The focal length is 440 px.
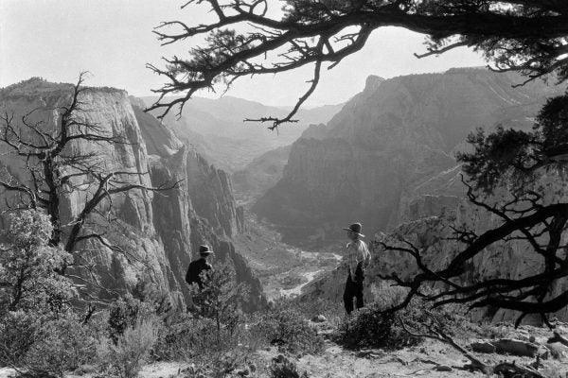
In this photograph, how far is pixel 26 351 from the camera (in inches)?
182

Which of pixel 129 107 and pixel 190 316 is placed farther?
pixel 129 107

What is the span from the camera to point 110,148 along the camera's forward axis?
6316 centimetres

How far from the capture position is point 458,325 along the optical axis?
24.4ft

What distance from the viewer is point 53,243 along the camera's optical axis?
8.63 m

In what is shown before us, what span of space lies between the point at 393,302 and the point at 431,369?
6.33 feet

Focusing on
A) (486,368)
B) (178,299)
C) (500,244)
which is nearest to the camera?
(486,368)

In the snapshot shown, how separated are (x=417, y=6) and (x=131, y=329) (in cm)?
492

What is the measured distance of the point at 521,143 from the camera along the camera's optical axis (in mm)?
5887

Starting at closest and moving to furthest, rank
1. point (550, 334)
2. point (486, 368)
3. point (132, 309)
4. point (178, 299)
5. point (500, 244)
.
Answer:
point (486, 368)
point (132, 309)
point (550, 334)
point (500, 244)
point (178, 299)

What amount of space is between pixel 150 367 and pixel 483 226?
90.0 feet

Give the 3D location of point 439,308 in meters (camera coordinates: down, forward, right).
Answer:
(2.00, 7.42, 2.60)

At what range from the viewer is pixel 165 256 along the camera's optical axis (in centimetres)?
7762

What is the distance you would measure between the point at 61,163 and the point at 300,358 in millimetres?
7490

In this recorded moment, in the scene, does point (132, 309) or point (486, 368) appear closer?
point (486, 368)

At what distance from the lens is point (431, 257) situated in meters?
29.4

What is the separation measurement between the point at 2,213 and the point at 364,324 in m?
8.42

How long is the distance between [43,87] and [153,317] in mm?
65233

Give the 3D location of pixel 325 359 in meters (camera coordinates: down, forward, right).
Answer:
(2.25, 5.85, 0.54)

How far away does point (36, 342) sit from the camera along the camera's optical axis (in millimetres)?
4668

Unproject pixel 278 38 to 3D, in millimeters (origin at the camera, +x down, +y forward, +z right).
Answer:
(-1552, 4559, -54)

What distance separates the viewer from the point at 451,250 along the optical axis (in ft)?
87.6
